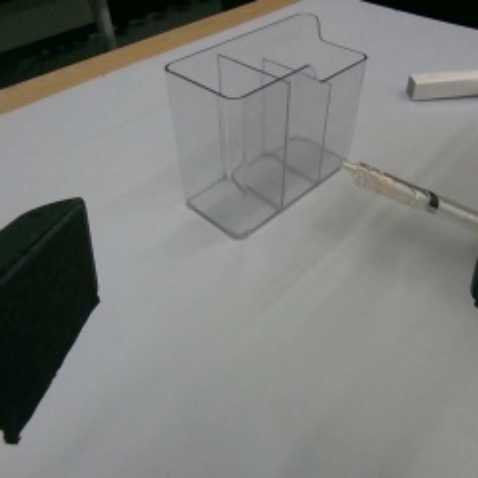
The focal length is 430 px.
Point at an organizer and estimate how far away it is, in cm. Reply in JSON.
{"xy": [265, 90], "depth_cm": 23.1}
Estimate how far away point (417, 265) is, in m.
0.273
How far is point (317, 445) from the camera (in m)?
0.197
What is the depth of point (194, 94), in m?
0.238
